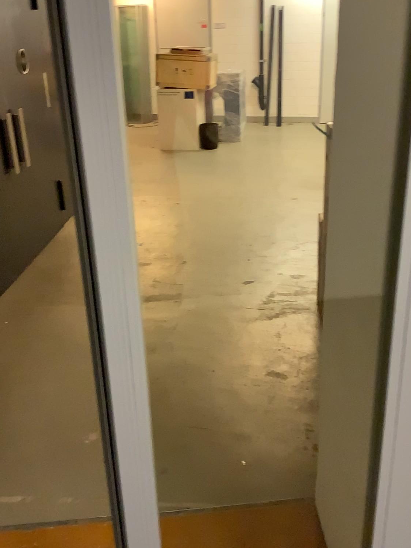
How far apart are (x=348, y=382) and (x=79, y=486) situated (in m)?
1.46

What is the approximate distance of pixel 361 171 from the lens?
142 cm

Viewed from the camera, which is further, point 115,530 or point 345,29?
point 345,29

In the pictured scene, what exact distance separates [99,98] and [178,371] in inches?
106

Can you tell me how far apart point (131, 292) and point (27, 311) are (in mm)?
3345

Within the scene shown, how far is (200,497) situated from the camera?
95.0 inches

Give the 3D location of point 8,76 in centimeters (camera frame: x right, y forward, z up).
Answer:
(-147, 433, 148)

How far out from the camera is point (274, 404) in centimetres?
299

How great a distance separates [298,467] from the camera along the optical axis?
2.59m

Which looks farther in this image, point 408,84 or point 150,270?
point 150,270

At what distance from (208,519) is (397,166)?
168 cm

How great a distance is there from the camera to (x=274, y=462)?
8.59 ft

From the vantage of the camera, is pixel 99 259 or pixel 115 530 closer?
pixel 99 259

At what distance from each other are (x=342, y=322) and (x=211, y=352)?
2.00 metres

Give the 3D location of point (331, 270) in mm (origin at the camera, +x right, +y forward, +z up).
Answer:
(342, 1573, 10)

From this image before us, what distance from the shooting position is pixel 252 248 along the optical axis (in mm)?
3251

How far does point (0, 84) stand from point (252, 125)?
2169 millimetres

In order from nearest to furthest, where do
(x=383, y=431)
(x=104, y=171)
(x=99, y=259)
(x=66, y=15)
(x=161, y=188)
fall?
(x=66, y=15) → (x=104, y=171) → (x=99, y=259) → (x=383, y=431) → (x=161, y=188)

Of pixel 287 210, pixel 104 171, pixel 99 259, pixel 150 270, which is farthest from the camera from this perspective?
pixel 287 210

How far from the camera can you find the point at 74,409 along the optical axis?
9.88 ft

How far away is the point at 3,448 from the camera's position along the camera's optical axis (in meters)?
2.75

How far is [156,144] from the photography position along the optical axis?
1802 millimetres

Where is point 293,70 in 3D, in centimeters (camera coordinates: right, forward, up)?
(43, 282, 100)
